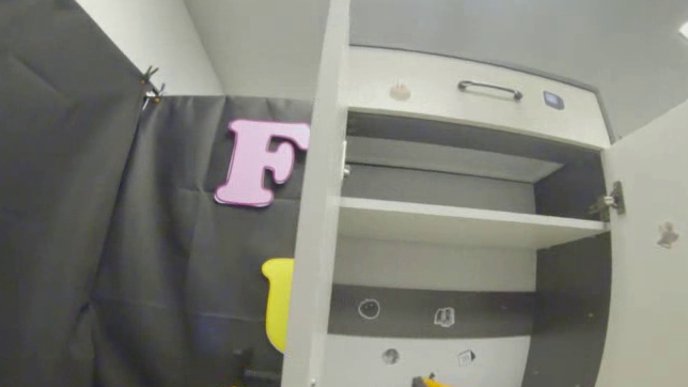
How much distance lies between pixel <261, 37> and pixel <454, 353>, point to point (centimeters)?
225 cm
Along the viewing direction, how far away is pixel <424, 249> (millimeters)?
698 mm
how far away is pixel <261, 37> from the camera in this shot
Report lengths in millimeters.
2032 mm
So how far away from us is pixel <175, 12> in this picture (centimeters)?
161 cm
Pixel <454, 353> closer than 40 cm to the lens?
No
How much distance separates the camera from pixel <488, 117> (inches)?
20 in
